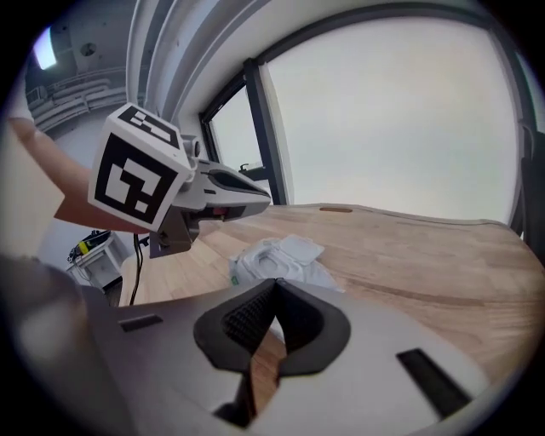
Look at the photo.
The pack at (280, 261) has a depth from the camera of 208 mm.
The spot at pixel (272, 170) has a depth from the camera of 894 mm.
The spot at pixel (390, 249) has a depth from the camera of 212 mm.
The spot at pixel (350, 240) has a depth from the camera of 278 mm.
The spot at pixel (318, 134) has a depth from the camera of 689 mm.
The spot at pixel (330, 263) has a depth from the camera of 232 mm.
